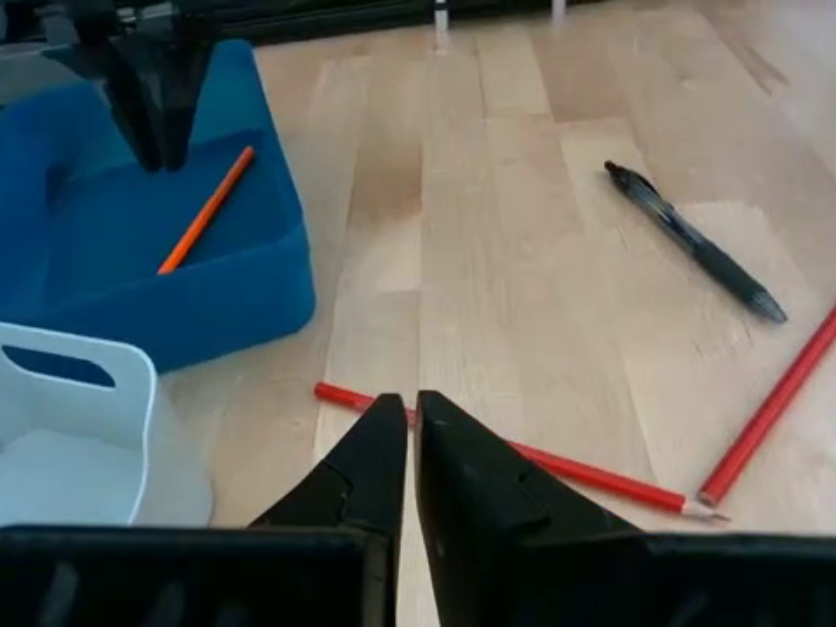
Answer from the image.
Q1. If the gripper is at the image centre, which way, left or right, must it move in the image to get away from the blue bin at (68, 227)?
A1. right

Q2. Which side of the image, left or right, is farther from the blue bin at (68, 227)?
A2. right

